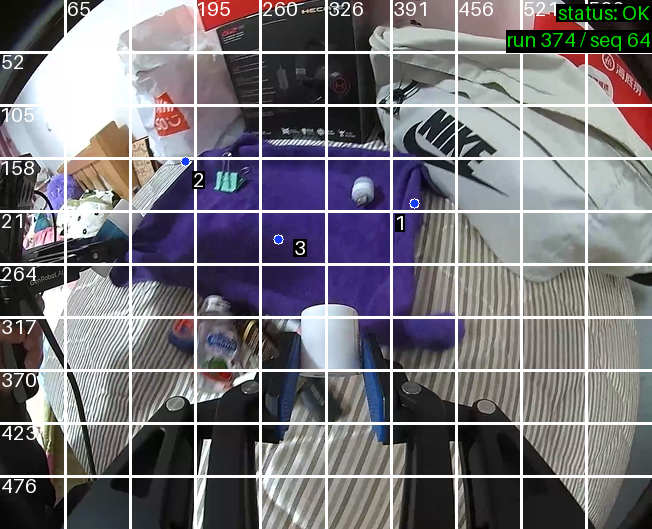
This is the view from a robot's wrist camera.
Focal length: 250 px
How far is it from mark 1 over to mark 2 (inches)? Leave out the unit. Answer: 17.6
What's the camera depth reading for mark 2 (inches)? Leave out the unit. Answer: 16.0
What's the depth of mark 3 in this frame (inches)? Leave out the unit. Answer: 9.9
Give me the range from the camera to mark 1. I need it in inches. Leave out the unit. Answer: 8.6
